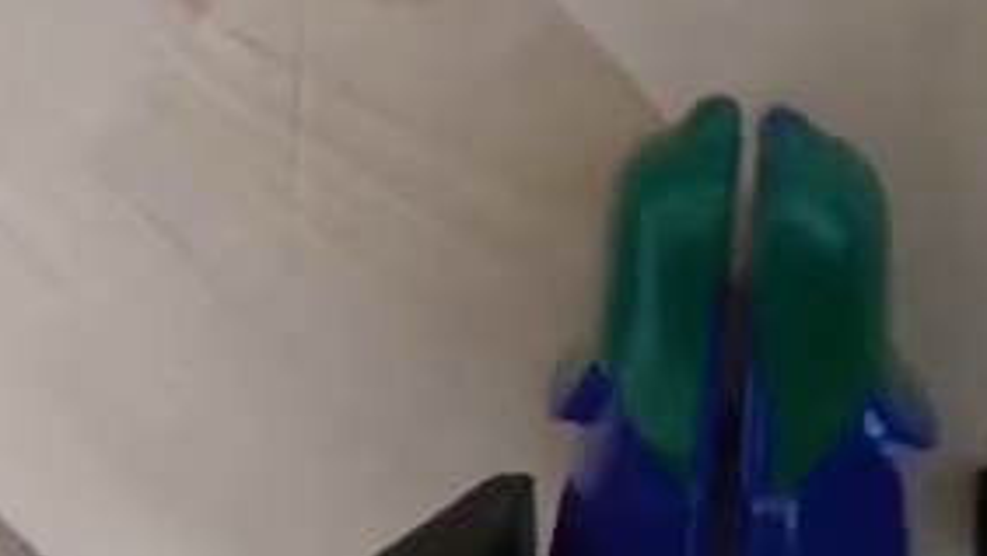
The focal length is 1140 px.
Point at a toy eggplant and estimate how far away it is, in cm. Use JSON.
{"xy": [729, 550], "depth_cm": 8.6}
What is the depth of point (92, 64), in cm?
10.4
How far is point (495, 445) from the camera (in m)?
0.111
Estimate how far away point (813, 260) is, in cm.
8.2
